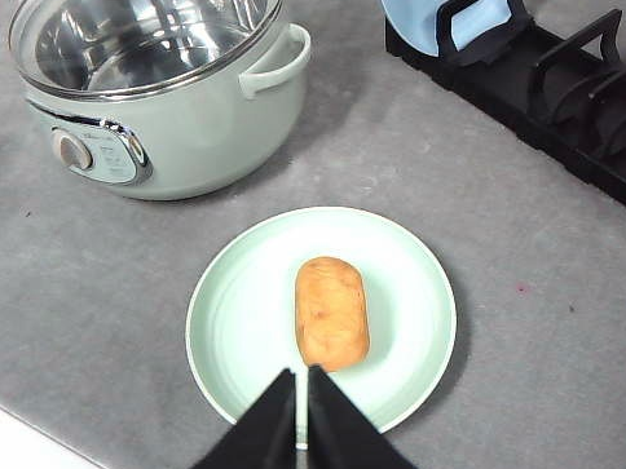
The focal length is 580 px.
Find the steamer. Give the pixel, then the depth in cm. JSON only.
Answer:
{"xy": [166, 82], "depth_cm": 43.3}

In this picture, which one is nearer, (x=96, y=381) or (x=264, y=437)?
(x=264, y=437)

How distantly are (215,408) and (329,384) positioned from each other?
30.3 centimetres

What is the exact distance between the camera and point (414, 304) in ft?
1.455

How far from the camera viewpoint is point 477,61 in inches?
23.03

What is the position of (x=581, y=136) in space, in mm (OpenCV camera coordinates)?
(221, -81, 491)

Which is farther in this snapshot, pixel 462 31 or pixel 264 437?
pixel 462 31

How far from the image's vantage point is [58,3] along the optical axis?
53.1cm

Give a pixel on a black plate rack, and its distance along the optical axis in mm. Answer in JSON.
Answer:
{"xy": [599, 119], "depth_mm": 519}

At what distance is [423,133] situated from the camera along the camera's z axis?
1.839 feet

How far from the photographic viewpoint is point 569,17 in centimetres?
63.4

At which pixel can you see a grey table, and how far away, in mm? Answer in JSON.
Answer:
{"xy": [31, 262], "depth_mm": 523}

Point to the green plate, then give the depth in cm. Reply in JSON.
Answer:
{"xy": [243, 327], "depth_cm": 45.1}

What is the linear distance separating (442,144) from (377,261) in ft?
0.494

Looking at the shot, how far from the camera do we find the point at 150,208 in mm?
545

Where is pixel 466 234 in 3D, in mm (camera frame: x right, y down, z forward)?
(127, 0, 487)

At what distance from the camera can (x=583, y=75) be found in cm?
56.3

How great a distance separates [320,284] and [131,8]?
0.345 m

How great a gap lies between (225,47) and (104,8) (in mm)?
118

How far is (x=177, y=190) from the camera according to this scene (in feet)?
1.660

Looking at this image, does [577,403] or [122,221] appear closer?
[577,403]
